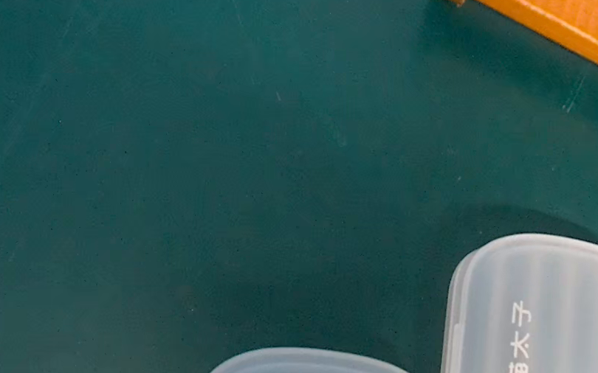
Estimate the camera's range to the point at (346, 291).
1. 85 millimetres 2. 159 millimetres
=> 2. 159 millimetres
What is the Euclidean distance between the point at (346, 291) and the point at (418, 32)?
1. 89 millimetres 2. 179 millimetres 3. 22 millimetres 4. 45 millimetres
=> 1. 89 millimetres
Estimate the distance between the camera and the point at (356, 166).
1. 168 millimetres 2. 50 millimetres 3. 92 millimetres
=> 1. 168 millimetres
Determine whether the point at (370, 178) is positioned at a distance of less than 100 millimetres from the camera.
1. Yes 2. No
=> 2. No
